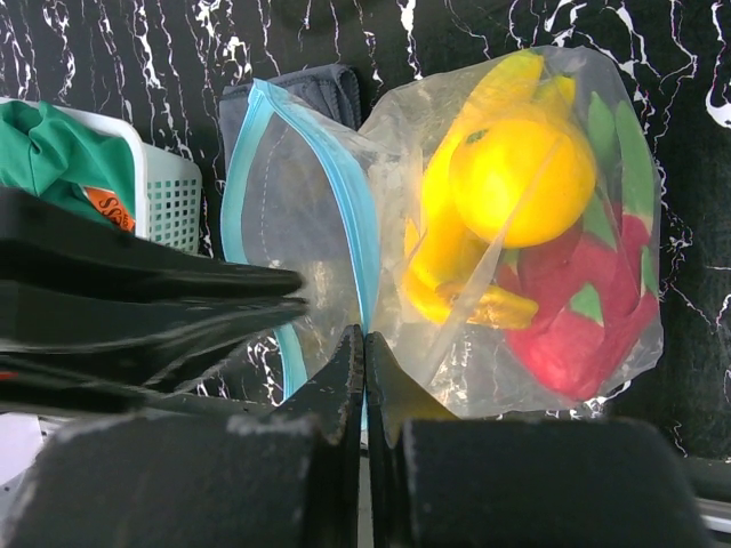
Q1. depth from camera for the surface at (361, 348)
In m, please.
A1. 0.12

Q2. depth from camera for the surface at (64, 259)
In m, please.
A2. 0.16

Q3. depth from camera for the surface at (137, 158)
In m, please.
A3. 0.39

Q4. depth from camera for the surface at (32, 131)
In m, please.
A4. 0.40

Q5. depth from camera for the surface at (508, 346)
In m, please.
A5. 0.27

Q6. depth from camera for the surface at (607, 204)
In m, please.
A6. 0.24

Q7. Find the depth of the surface at (581, 178). In m, please.
A7. 0.23

Q8. Distance of the surface at (581, 178) relative to the surface at (137, 158), in m?
A8. 0.35

